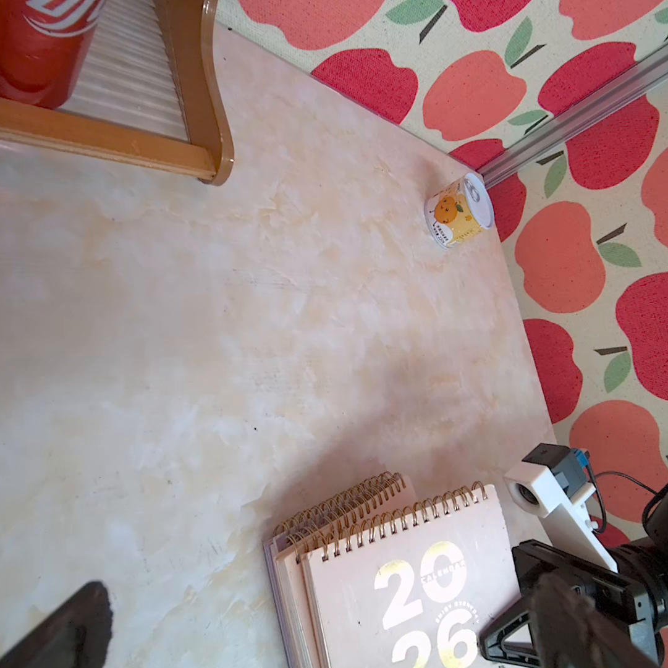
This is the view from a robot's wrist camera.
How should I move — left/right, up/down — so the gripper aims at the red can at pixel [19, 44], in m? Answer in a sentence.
Relative to where the gripper currently aims, the red can at pixel [19, 44] lies 0.147 metres left and 0.128 metres up.

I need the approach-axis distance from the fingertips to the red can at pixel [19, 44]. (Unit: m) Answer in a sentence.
Only counting the approach direction, the red can at pixel [19, 44] is forward of the fingertip plane by 0.188 metres.

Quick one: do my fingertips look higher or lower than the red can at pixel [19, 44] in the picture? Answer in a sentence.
The fingertips are lower in the picture.

